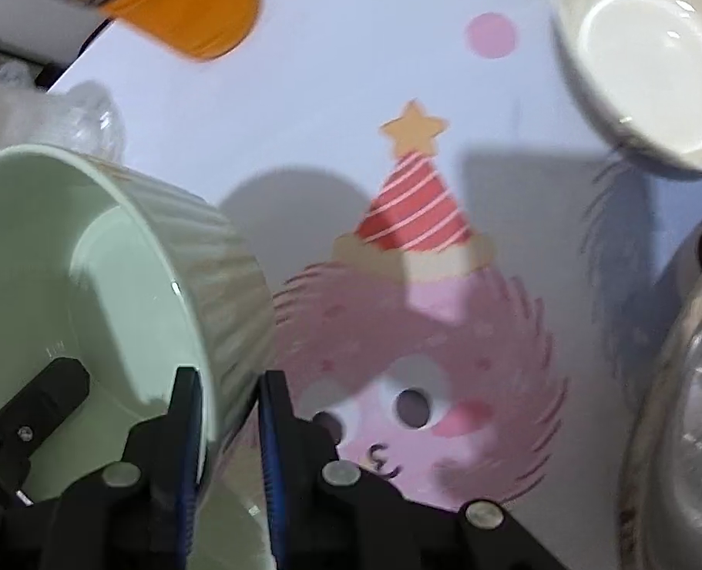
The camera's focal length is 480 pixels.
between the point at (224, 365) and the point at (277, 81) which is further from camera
The point at (277, 81)
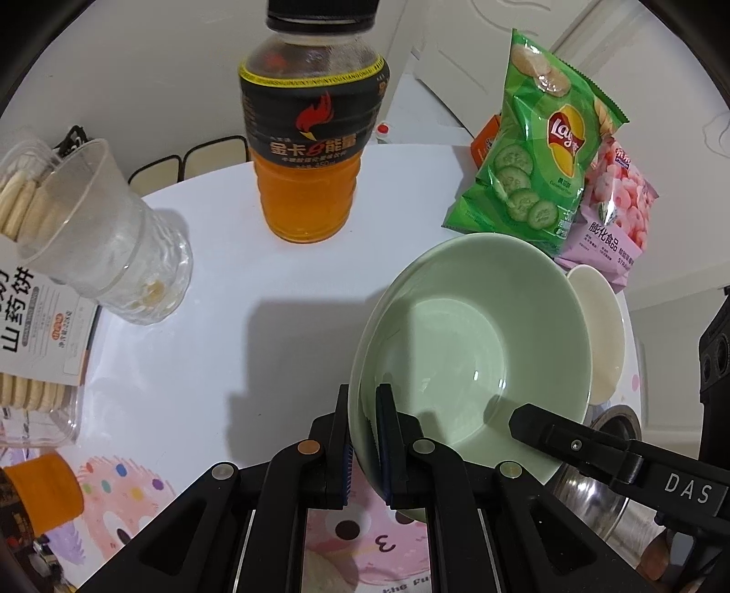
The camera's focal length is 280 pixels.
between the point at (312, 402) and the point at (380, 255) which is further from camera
The point at (380, 255)
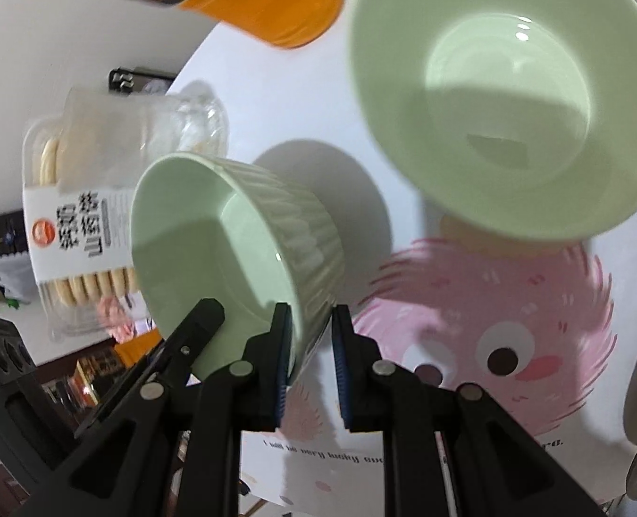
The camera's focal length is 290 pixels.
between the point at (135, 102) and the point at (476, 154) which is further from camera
The point at (135, 102)
